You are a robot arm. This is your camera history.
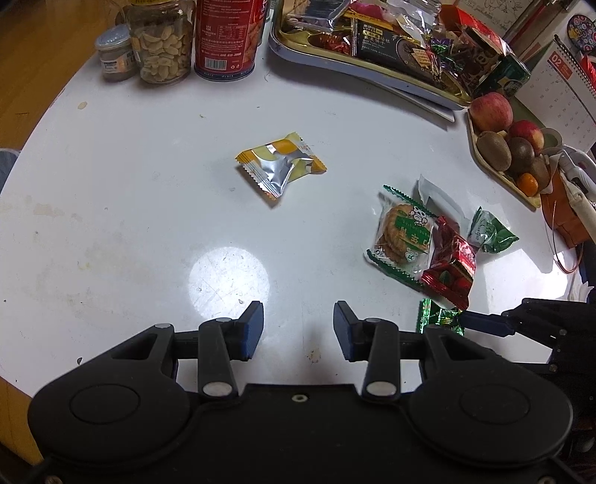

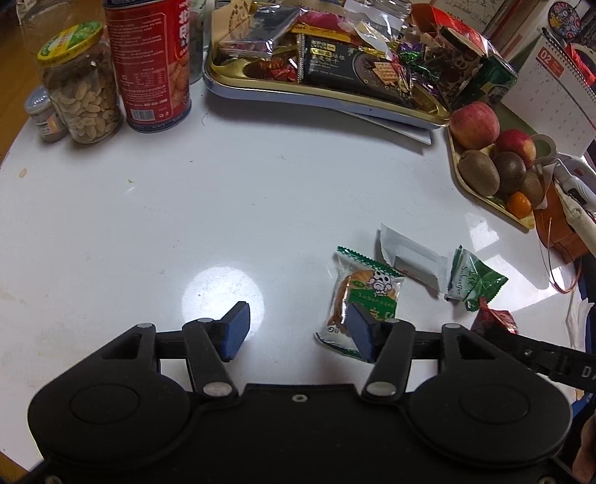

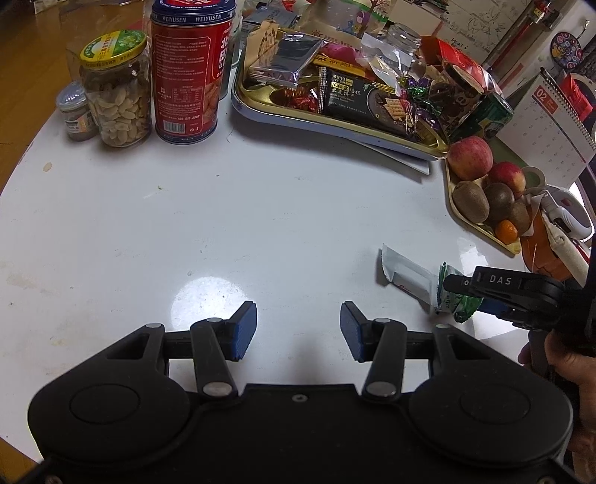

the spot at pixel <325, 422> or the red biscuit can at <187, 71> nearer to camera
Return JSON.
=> {"estimate": "spot at pixel <325, 422>"}
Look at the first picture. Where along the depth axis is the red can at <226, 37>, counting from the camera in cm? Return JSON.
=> {"estimate_cm": 21.6}
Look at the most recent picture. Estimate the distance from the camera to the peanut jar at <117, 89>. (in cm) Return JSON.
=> {"estimate_cm": 18.2}
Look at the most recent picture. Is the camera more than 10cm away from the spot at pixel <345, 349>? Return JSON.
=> {"estimate": true}
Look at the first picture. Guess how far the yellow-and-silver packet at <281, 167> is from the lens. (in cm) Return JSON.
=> {"estimate_cm": 23.0}
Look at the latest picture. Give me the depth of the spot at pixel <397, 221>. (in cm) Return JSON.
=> {"estimate_cm": 31.8}
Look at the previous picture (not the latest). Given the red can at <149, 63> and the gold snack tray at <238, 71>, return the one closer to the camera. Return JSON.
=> {"estimate": "red can"}
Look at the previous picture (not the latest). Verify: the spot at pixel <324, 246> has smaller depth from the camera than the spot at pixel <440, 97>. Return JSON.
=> {"estimate": true}
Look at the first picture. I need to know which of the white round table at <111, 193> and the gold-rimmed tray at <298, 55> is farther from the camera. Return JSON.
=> {"estimate": "gold-rimmed tray"}
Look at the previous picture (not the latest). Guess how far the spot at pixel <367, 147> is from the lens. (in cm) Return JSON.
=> {"estimate_cm": 29.6}
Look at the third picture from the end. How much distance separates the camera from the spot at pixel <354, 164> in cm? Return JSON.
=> {"estimate_cm": 27.4}
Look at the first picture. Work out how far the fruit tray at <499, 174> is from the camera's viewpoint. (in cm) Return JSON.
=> {"estimate_cm": 33.3}
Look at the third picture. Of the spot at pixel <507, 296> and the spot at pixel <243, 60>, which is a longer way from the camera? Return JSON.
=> {"estimate": "spot at pixel <243, 60>"}
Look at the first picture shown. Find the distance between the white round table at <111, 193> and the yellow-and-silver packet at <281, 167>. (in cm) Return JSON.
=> {"estimate_cm": 15.4}
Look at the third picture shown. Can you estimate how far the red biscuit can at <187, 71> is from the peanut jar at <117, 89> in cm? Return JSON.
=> {"estimate_cm": 6.8}
